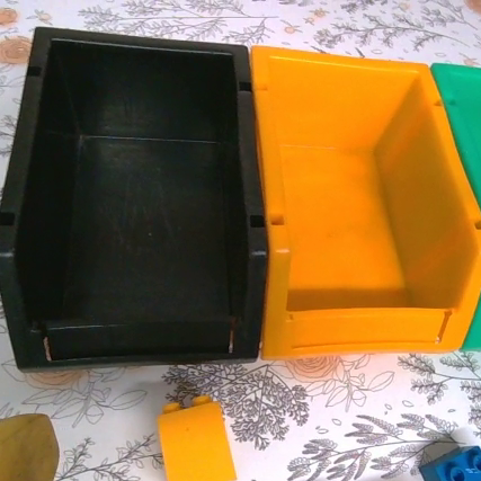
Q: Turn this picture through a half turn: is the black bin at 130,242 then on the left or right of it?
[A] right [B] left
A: [A] right
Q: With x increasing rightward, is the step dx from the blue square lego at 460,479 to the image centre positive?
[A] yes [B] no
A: [B] no
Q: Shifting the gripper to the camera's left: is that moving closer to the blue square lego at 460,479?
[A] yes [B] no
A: [B] no
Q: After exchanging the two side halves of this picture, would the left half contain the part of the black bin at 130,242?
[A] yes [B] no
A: [B] no
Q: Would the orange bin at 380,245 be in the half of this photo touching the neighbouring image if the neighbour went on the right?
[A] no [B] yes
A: [B] yes
